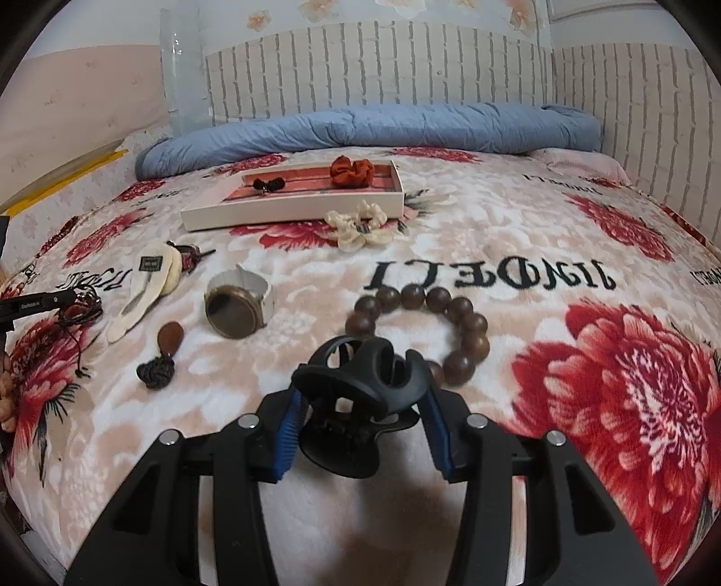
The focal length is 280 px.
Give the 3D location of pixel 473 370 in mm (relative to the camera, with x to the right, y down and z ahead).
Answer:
(62, 41, 141)

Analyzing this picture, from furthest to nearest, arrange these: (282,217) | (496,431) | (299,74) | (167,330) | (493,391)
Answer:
(299,74)
(282,217)
(167,330)
(493,391)
(496,431)

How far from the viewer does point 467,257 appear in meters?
0.264

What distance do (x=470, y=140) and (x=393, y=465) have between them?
3.197ft

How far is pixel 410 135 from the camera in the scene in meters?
0.808

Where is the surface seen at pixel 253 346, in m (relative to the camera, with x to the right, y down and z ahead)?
(-0.073, 0.034, 0.174)

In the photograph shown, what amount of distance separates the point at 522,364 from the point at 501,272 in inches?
4.55

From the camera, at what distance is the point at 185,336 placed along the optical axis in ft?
0.610

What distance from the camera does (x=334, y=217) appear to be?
0.943 feet

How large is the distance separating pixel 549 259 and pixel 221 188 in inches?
21.42

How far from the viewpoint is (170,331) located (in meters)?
0.181

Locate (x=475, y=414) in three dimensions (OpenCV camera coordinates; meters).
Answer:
(0.035, 0.037, 0.075)

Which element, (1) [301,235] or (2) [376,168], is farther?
(2) [376,168]

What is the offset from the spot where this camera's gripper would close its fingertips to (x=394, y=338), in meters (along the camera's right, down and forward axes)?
(0.021, -0.008, 0.051)

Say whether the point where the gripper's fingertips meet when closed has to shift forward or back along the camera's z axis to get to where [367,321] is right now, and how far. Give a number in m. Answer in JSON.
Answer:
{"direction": "forward", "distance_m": 0.044}

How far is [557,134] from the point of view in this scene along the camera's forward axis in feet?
2.220

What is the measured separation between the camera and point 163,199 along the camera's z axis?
57.7cm

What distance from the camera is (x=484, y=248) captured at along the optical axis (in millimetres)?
276

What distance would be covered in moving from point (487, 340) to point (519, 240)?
19.4 centimetres

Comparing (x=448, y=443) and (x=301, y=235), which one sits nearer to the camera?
(x=448, y=443)

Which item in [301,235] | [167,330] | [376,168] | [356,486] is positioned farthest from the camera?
[376,168]

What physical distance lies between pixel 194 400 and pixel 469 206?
398 mm

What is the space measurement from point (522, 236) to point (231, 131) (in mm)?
1071

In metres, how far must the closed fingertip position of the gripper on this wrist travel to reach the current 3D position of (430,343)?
0.064

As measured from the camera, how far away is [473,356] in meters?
0.145

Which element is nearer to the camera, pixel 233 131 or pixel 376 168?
pixel 376 168

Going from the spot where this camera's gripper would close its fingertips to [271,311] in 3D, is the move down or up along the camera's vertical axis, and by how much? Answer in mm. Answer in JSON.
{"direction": "up", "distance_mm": 24}
